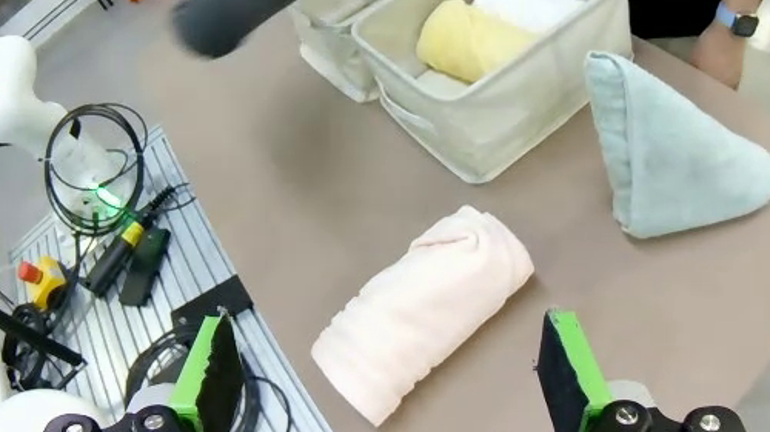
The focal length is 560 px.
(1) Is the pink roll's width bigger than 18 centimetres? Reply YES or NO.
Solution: NO.
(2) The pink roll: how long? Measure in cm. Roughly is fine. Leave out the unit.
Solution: 22
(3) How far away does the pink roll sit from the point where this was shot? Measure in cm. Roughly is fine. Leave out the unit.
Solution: 47
